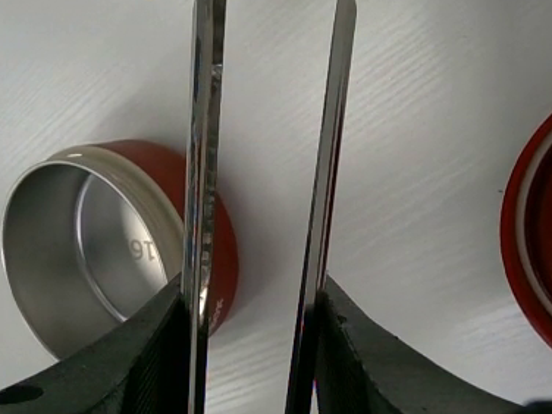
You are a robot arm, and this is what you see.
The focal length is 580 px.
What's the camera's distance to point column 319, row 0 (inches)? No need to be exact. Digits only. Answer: 9
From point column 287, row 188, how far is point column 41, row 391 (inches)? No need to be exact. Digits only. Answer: 7
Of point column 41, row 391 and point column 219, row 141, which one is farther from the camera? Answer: point column 219, row 141
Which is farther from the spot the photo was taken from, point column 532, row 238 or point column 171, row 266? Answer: point column 171, row 266
